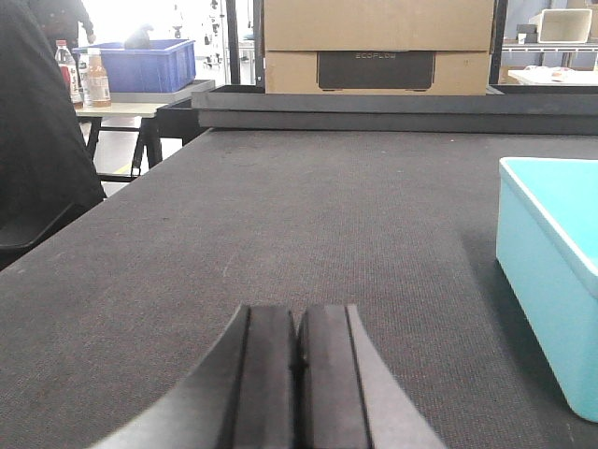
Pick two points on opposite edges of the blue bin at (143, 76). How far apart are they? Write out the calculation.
True span ≈ 13.3 cm
Endpoints: (142, 50), (144, 92)
Span in pixels = sqrt((144 - 142)^2 + (92 - 50)^2) = 42 px
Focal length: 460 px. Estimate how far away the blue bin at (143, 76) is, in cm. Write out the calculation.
Depth = focal length * true span / span in pixels = 460 * 13.3 / 42 = 145.7 cm
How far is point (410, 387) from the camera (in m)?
0.303
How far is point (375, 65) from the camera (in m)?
0.978
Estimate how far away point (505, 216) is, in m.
0.424
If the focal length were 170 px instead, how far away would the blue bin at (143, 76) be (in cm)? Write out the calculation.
Depth = focal length * true span / span in pixels = 170 * 13.3 / 42 = 53.8 cm
